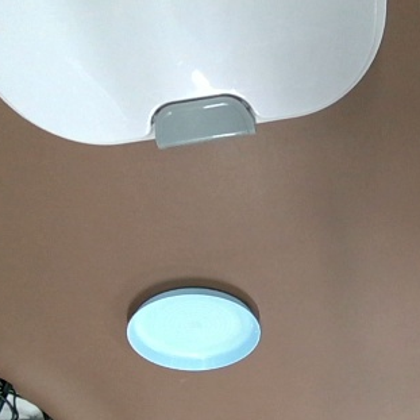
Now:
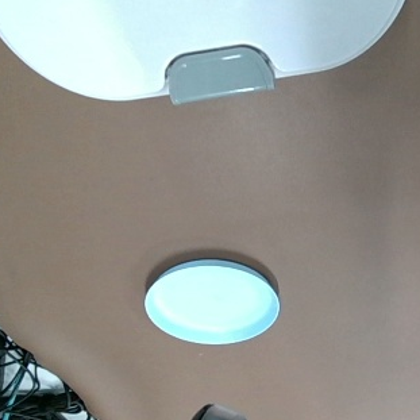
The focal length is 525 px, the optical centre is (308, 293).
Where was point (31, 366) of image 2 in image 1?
[10, 397]
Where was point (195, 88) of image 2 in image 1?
[180, 134]
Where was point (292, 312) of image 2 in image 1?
[273, 337]
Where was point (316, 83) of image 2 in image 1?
[293, 120]
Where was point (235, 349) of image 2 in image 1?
[217, 374]
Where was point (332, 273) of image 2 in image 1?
[312, 298]
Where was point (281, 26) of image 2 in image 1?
[261, 77]
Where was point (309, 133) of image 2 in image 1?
[288, 166]
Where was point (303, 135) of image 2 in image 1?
[281, 169]
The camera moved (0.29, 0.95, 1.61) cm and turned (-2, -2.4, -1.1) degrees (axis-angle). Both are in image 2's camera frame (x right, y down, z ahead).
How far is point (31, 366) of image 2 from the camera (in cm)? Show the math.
Same point in image 1: (10, 397)
Lens distortion: small
Without the rotation = (10, 397) rotated by (2, 2.4, 1.1) degrees = (38, 371)
Disparity in x = 38 - 31 = 7 px, too small to triangulate
Depth ~ 84.9 cm
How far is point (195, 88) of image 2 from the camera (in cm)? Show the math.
Same point in image 1: (180, 134)
Lens distortion: small
Without the rotation = (180, 134) rotated by (2, 2.4, 1.1) degrees = (205, 113)
Disparity in y = 113 - 88 = 25 px
Pixels from centre = 113 - 293 = -180 px
Depth = (focal length * move down - pixels from centre * move ahead) / disparity = (525 * 0.95 - (-180) * 1.61) / 25 = (498.75 - (-289.8)) / 25 = 788.55 / 25 = 31.5 cm
